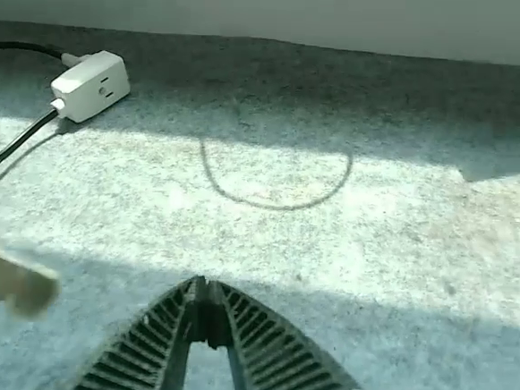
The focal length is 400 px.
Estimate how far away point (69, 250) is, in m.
0.21
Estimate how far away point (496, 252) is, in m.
0.21
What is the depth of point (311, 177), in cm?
24.6
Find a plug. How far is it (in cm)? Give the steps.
Location: (95, 82)
Edge pixels: (55, 108), (123, 65)
Size in pixels = √((123 − 55)² + (108 − 65)²) = 80 px
Real size ≈ 5.4 cm
Distance from the camera = focal length × real size / size in pixels = 400 × 5.4 / 80 = 27.0 cm
